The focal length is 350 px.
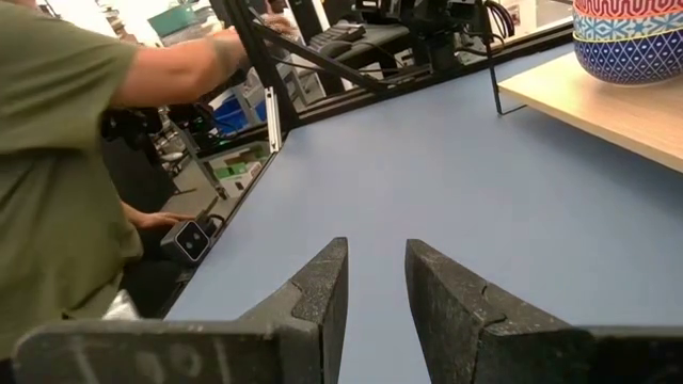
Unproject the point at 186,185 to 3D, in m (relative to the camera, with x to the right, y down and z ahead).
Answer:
(-1.292, -0.068, 2.785)

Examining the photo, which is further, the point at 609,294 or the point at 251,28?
the point at 251,28

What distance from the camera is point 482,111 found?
1.710 feet

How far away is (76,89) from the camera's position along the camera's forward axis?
0.44 meters

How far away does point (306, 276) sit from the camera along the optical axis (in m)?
0.08

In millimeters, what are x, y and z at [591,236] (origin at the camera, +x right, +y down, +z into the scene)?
(200, 35, 281)

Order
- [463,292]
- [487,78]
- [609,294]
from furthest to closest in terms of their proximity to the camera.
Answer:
[487,78]
[609,294]
[463,292]

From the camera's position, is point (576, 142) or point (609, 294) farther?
point (576, 142)

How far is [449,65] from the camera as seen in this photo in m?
0.69

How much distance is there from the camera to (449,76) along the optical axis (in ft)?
2.25

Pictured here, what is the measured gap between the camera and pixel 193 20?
197.0 centimetres

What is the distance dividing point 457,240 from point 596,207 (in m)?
0.12

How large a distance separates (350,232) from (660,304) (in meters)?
0.27

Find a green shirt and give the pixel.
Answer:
(64, 160)

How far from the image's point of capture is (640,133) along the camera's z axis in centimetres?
28.1

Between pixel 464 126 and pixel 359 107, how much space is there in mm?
298

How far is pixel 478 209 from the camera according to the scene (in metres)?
0.35

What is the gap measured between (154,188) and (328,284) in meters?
2.81
